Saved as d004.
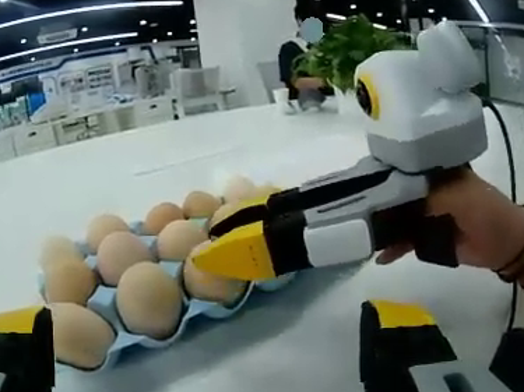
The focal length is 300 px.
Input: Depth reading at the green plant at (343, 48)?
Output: 80.6 centimeters.
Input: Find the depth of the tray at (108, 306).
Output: 15.0 centimeters.
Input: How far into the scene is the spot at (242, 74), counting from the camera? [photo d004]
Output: 334.5 centimeters.
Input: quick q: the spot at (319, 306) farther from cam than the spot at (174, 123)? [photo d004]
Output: No.
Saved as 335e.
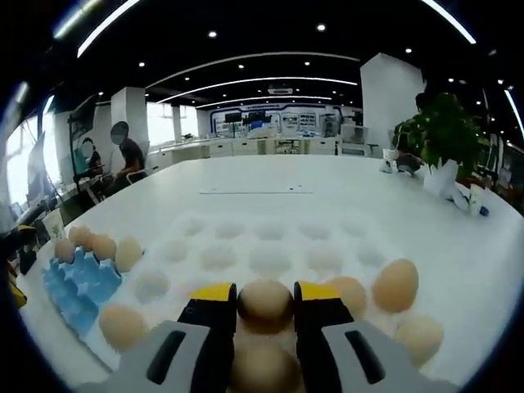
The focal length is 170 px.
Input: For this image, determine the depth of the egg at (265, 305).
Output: 9.1 centimeters.
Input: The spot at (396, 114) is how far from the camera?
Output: 209.8 centimeters.
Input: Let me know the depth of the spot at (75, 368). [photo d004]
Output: 11.7 centimeters.
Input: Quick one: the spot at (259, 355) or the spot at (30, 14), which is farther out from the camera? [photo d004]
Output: The spot at (30, 14).
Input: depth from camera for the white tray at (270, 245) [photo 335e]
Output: 18.1 centimeters.
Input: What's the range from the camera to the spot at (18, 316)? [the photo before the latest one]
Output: 6.7 centimeters.
